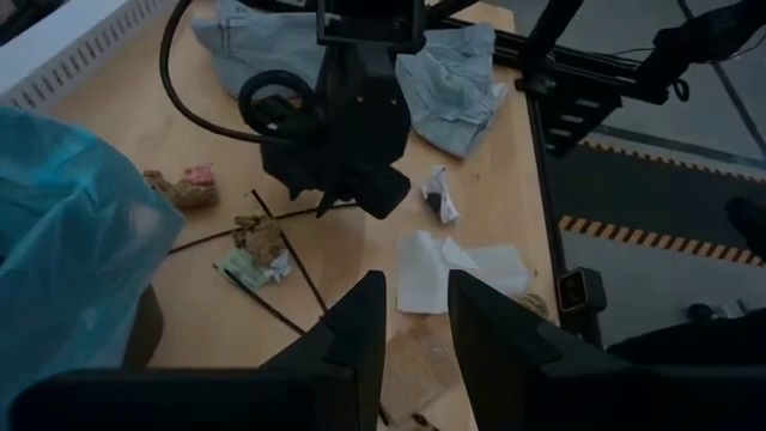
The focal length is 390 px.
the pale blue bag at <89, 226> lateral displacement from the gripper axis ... left by 15.5 centimetres
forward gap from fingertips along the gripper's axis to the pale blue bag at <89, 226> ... 7.7 centimetres
